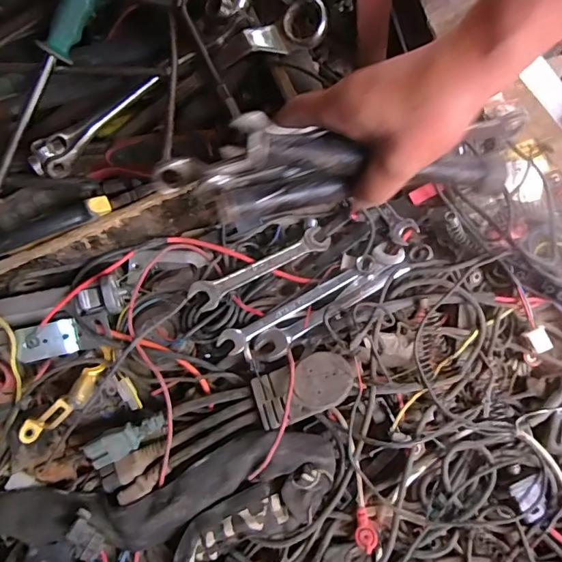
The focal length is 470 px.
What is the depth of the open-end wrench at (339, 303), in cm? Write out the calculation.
Edge pixels: (253, 352), (403, 250)
Real size across the line of sight ≈ 16.5 cm
Apparent size = sqrt((403 - 253)^2 + (352 - 250)^2) = 181 px
Distance = focal length * real size / apparent size = 470 * 16.5 / 181 = 42.8 cm
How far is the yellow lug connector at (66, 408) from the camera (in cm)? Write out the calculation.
Edge pixels: (20, 442), (106, 366)
Real size across the line of sight ≈ 10.1 cm
Apparent size = sqrt((106 - 20)^2 + (442 - 366)^2) = 115 px
Distance = focal length * real size / apparent size = 470 * 10.1 / 115 = 41.3 cm
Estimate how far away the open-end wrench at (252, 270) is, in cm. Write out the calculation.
Edge pixels: (187, 297), (321, 230)
Real size across the line of sight ≈ 14.2 cm
Apparent size = sqrt((321 - 187)^2 + (297 - 230)^2) = 150 px
Distance = focal length * real size / apparent size = 470 * 14.2 / 150 = 44.5 cm
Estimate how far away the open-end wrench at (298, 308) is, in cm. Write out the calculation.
Edge pixels: (229, 355), (404, 258)
Real size across the line of sight ≈ 18.4 cm
Apparent size = sqrt((404 - 229)^2 + (355 - 258)^2) = 200 px
Distance = focal length * real size / apparent size = 470 * 18.4 / 200 = 43.2 cm
